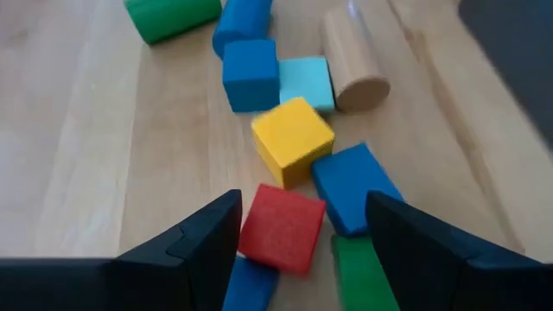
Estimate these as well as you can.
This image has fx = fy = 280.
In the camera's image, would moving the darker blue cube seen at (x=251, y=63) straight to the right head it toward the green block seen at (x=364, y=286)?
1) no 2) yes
2
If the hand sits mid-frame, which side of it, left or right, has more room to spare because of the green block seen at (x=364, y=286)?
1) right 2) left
2
